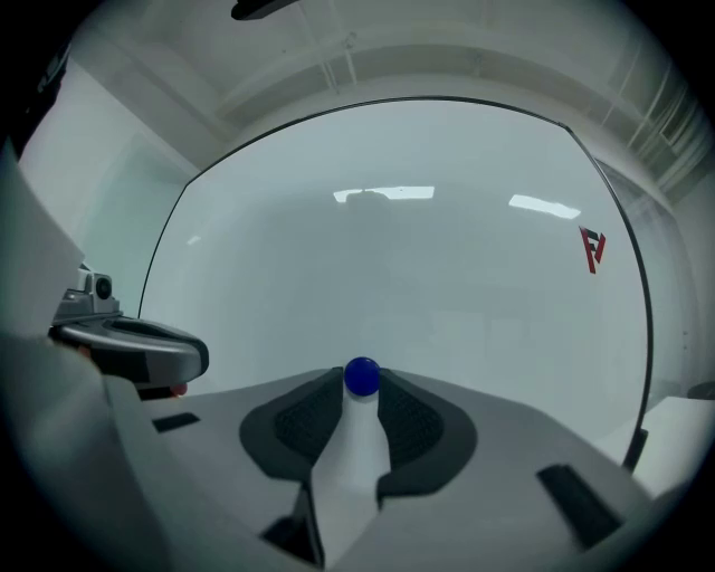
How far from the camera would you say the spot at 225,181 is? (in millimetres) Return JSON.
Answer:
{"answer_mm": 295}
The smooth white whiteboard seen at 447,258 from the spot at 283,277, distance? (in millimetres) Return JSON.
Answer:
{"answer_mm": 163}
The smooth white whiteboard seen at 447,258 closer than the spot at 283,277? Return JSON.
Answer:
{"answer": true}
